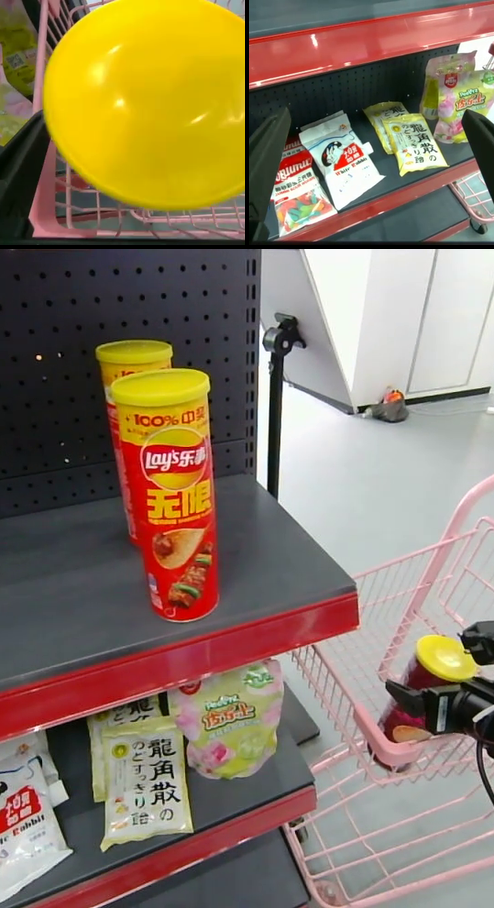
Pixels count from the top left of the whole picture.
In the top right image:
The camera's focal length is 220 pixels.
As for the spot at (288, 9) and the spot at (305, 131), the farther away is the spot at (305, 131).
The estimated depth of the spot at (260, 211) from the camera is 8.7cm.
Between the snack bags near (341, 164) and the spot at (427, 117), the one more in the foreground is the snack bags near (341, 164).
Measured in 3D, the distance from the spot at (260, 211) to the snack bags near (341, 164) is 45.7cm.
Of the spot at (388, 80) and the spot at (449, 169), the camera is farther from the spot at (388, 80).
From the lens, the spot at (404, 109) is about 72.0cm away.
From the spot at (404, 109) to the spot at (427, 117) it is 7.6cm.
Between the spot at (449, 169) and the spot at (388, 80), the distance is 31.5cm.
